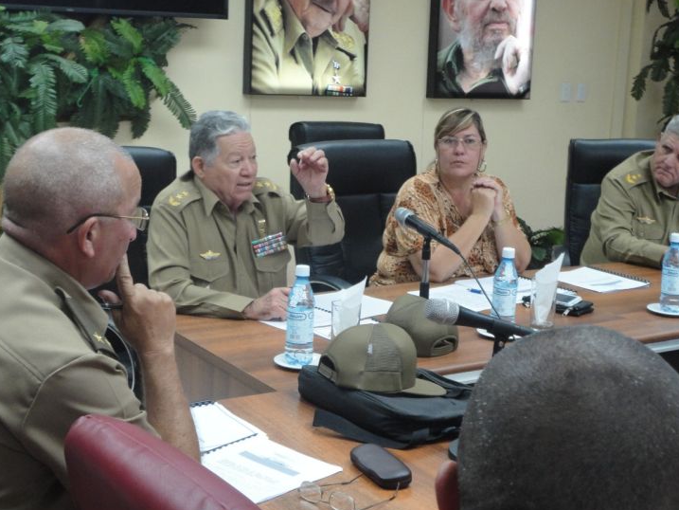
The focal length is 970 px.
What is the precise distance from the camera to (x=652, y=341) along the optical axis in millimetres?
2576

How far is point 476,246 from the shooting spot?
333 cm

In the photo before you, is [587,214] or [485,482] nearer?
[485,482]

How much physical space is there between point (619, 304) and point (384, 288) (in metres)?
0.72

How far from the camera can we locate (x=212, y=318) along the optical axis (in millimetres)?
2664

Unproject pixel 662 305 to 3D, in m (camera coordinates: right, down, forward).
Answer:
(0.97, 0.15, 2.88)

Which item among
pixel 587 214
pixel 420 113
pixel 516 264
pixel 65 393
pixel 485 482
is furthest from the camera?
pixel 420 113

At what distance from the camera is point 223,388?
228 centimetres

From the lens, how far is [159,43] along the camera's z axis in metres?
4.32

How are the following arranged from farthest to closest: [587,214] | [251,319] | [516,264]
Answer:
1. [587,214]
2. [516,264]
3. [251,319]

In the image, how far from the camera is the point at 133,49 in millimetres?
4183

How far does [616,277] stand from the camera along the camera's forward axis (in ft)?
10.9

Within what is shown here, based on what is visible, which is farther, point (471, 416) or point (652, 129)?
point (652, 129)

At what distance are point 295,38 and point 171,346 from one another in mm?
3274

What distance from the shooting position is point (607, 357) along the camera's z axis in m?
0.81

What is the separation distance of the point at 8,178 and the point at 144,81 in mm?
2812

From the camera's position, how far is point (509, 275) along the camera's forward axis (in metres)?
2.66

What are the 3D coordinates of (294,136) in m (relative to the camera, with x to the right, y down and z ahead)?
(-0.18, -0.47, 3.81)

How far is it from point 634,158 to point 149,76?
2071 millimetres

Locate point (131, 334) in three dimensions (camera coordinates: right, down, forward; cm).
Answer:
(-38, 14, 178)

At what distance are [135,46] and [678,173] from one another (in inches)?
91.3

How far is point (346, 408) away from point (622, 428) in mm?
1118

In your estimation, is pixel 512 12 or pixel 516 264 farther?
pixel 512 12
